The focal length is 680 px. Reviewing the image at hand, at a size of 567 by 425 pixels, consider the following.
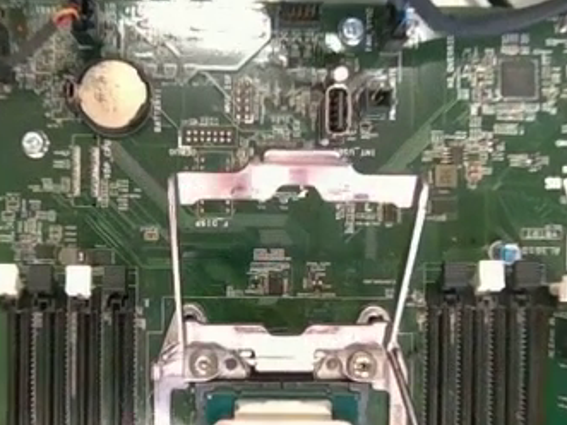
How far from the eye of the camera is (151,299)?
20.0 cm

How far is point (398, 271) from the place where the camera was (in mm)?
205

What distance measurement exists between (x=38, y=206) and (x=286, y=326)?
0.269 feet

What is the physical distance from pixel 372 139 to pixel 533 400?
0.299 ft

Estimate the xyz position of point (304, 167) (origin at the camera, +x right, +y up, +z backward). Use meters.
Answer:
(0.005, 0.010, -0.156)

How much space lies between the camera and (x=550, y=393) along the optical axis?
19.5 centimetres

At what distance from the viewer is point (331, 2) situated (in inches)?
8.74

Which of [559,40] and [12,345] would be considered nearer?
[12,345]

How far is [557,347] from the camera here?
19.4 cm

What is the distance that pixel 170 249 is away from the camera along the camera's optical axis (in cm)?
20.1

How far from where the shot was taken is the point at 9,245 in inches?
7.78

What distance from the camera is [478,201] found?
0.685 ft

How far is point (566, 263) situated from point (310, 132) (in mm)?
87

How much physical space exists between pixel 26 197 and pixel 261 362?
8.5 centimetres

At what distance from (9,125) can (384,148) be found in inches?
4.41

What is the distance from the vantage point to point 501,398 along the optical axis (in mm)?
202

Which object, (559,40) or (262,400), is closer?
(262,400)

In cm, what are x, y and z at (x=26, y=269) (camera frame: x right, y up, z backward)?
(-7.5, -1.7, -19.5)

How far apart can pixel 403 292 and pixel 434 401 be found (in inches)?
1.35

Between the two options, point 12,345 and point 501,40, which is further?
point 501,40

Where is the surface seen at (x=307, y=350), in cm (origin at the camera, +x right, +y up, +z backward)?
(0.7, -4.0, -19.7)
